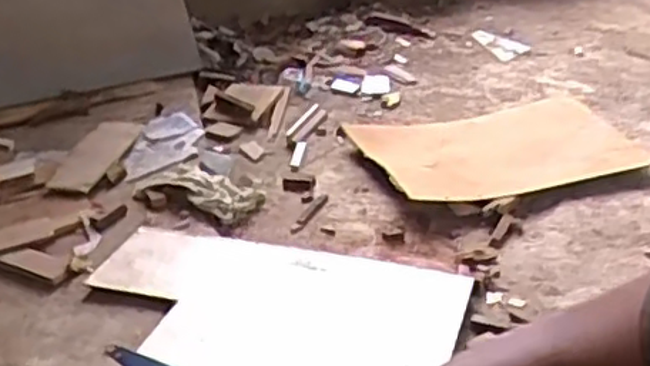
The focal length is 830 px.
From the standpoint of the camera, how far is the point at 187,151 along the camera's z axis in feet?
5.706

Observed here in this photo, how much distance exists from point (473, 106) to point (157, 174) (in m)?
0.763

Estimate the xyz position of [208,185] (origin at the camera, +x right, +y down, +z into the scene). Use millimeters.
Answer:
(-220, 6, 1574)

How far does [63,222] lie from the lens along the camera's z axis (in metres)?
1.518

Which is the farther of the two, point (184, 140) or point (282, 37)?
point (282, 37)

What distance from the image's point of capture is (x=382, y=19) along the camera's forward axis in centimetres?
238.1

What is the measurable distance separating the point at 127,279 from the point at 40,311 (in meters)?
0.142

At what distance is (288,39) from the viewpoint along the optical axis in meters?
2.204

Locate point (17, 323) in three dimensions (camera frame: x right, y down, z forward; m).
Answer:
(-0.478, 0.220, 1.298)

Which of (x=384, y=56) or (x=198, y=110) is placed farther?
(x=384, y=56)

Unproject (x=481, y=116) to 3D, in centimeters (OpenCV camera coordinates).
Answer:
(35.8, -15.3, 188.5)

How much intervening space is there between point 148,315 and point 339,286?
0.305 meters

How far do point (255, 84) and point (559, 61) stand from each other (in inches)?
30.99

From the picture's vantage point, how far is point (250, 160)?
5.756 feet

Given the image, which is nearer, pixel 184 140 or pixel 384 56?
pixel 184 140

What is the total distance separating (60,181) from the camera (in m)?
1.623

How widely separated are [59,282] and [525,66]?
1306 mm

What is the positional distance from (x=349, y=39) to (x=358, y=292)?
3.638 feet

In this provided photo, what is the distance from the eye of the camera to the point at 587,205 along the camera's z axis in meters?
1.520

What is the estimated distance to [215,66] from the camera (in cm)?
213.2

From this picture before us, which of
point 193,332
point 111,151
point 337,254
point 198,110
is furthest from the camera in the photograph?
point 198,110

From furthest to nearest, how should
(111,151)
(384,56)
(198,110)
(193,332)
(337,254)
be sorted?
(384,56), (198,110), (111,151), (337,254), (193,332)

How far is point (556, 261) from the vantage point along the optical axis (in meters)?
1.398
